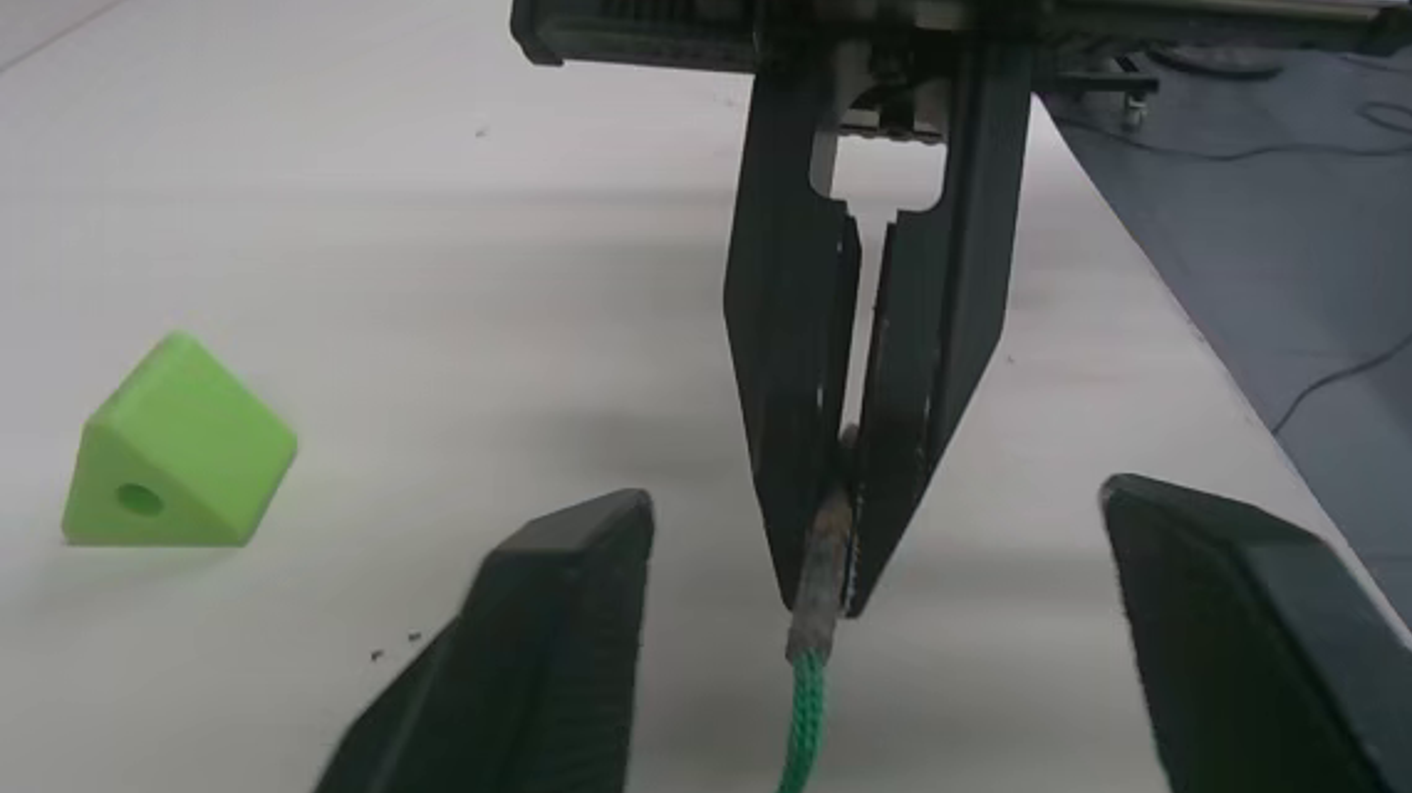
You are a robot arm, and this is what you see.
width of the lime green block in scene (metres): 0.03
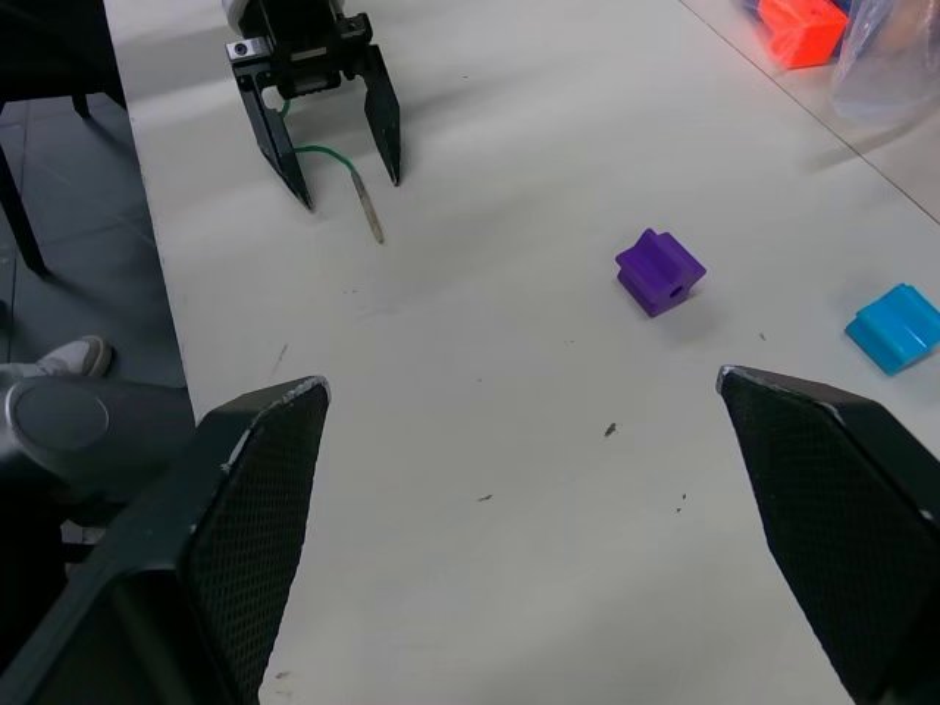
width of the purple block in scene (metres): 0.03
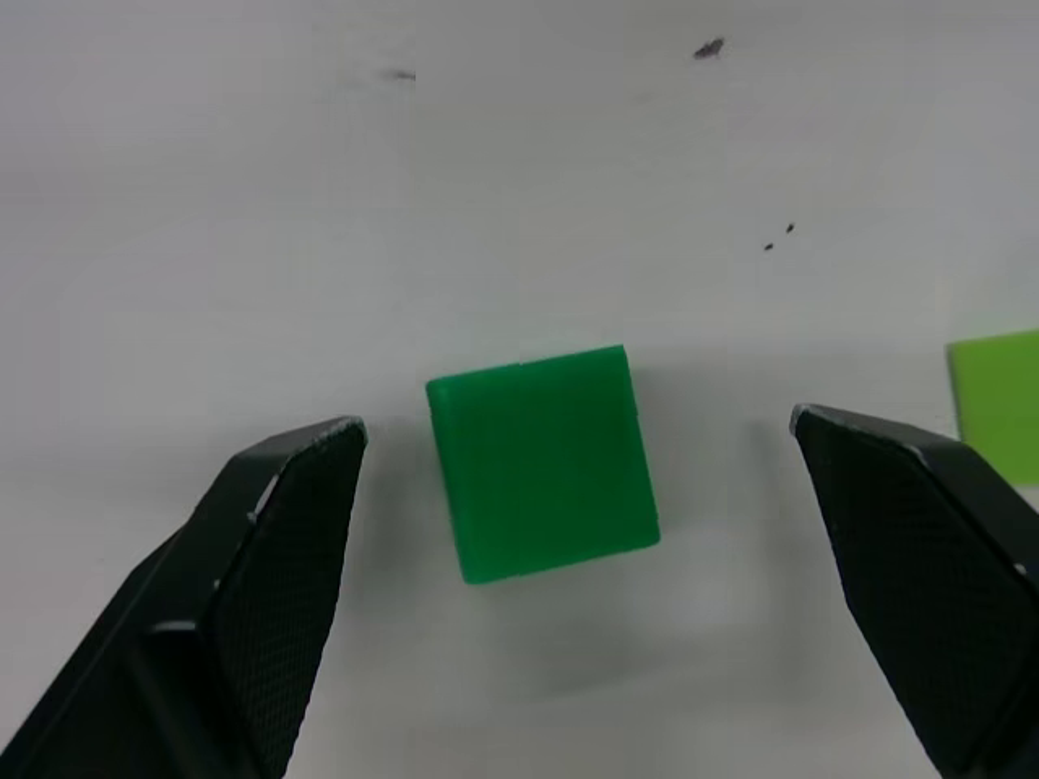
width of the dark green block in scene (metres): 0.03
